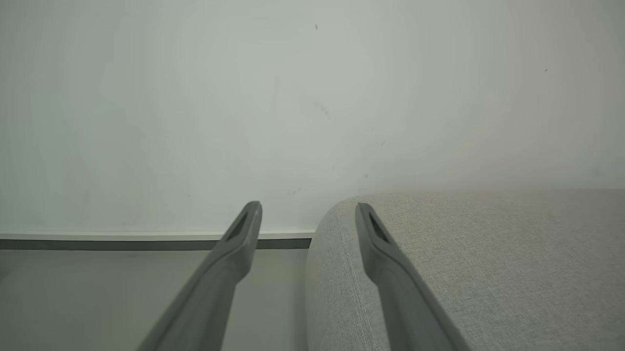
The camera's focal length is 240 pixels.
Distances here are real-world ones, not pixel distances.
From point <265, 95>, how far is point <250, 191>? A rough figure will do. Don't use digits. Two hundred forty-nine millimetres.
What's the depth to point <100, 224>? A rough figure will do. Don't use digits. Six hundred sixty millimetres.
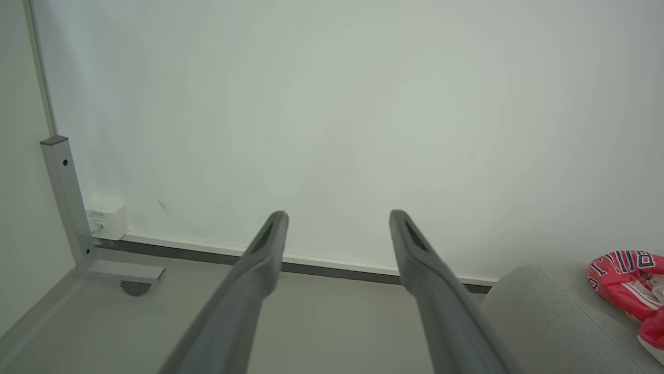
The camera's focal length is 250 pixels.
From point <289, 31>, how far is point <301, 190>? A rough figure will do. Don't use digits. Three hundred sixty-six millimetres.
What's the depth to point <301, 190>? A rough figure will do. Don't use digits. Six hundred eighty-one millimetres.
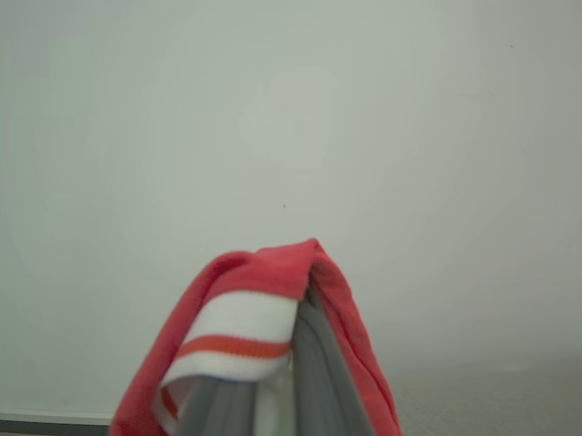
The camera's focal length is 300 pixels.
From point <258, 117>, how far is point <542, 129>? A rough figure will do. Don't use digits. Six hundred six millimetres.
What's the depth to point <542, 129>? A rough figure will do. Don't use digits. Six hundred forty-four millimetres.
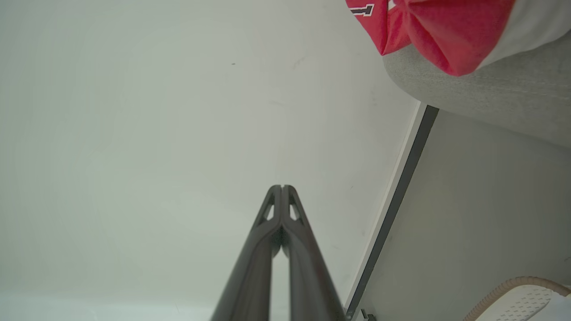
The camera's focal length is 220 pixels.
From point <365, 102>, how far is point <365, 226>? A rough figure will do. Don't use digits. Four hundred thirty-five millimetres.
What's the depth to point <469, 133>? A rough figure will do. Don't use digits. Five hundred thirty-five millimetres.
